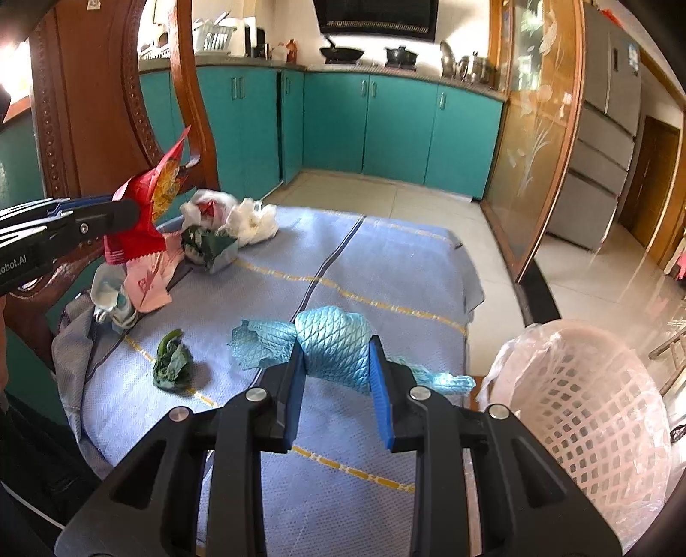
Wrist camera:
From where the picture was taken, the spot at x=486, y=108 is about 1169 mm away.
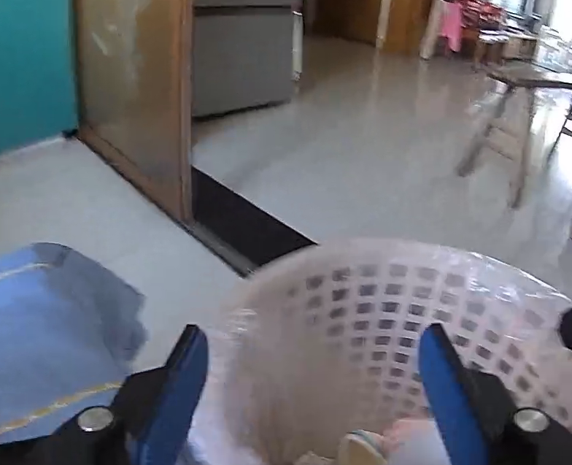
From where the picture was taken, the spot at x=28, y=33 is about 1332 mm away.
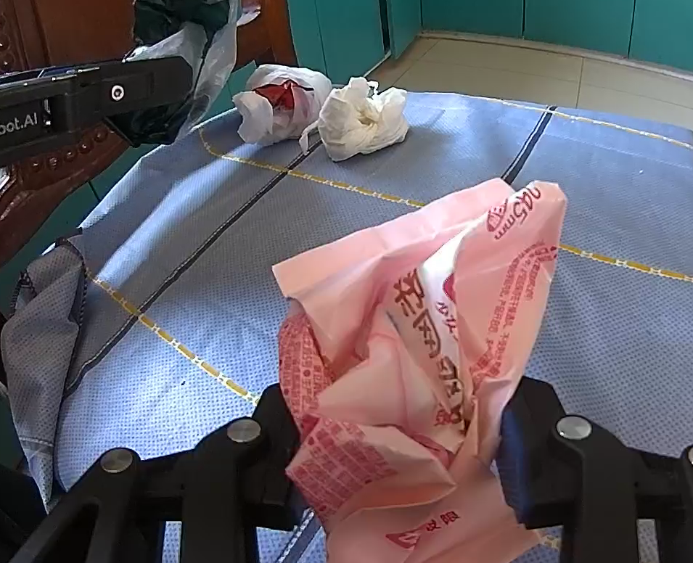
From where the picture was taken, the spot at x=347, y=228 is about 279 mm away.
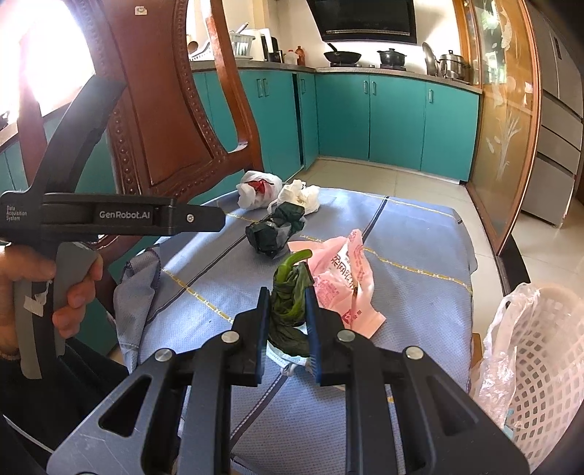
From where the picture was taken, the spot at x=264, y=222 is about 277 mm away.
